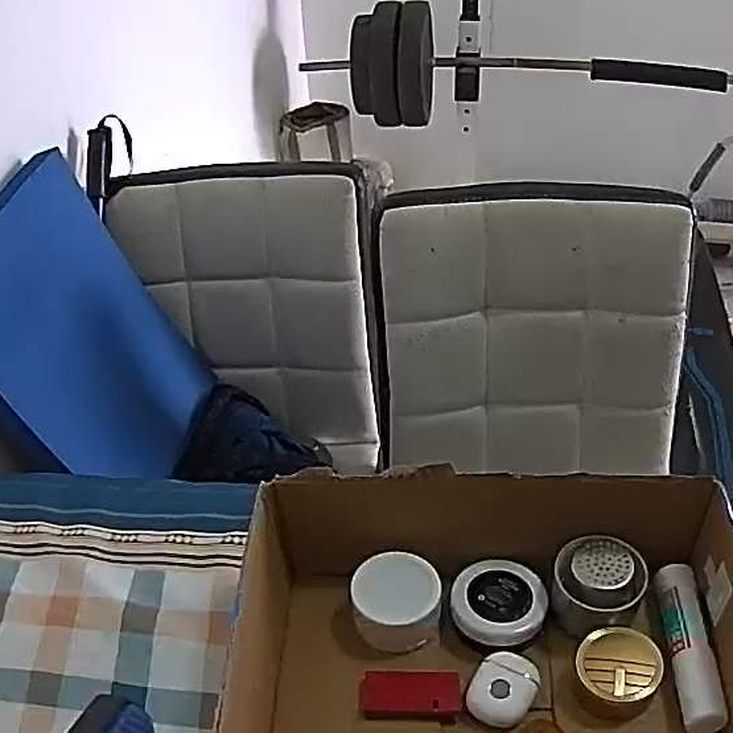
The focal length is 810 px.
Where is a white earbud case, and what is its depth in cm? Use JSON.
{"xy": [501, 688], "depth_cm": 55.6}
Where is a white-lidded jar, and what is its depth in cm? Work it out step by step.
Pixel: (398, 600)
Opposite edges: (396, 551), (396, 653)
Size in pixels = 653 - 551 = 102 px
True size ~ 7.6 cm
Depth = focal length * true size / size in pixels = 810 * 7.6 / 102 = 60.4 cm
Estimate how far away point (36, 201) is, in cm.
81.2
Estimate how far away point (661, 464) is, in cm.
113.2
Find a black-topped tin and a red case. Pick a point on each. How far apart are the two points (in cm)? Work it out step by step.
Black-topped tin: pixel (497, 600), depth ~ 59.9 cm
Red case: pixel (411, 695), depth ~ 55.8 cm
Offset across the image ~ 8.9 cm
Depth offset = 59.9 - 55.8 = 4.1 cm
Straight-line distance = sqrt(offset across the image**2 + depth offset**2) = sqrt(8.9**2 + 4.1**2) = 9.8 cm
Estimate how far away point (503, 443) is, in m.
1.112
